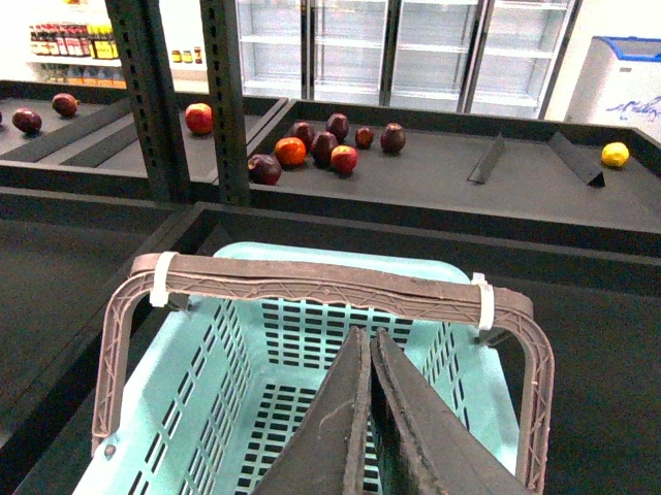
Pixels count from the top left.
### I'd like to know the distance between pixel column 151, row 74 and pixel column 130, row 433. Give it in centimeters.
64.2 cm

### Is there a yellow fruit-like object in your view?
Yes, there is a round yellow one on the right.

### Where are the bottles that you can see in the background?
On a shelf

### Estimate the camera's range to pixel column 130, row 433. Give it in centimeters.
28.5 cm

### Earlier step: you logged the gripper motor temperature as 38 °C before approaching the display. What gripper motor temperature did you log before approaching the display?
38 °C

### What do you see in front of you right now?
A pale green basket with a brown handle sits on a dark surface in front of your gripper, with red, dark and yellow round fruits on dark display bins behind it and shelves of bottles and jars in the background.

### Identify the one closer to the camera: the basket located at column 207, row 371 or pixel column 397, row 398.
pixel column 397, row 398

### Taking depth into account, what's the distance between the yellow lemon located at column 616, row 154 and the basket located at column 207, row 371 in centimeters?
132.2 cm

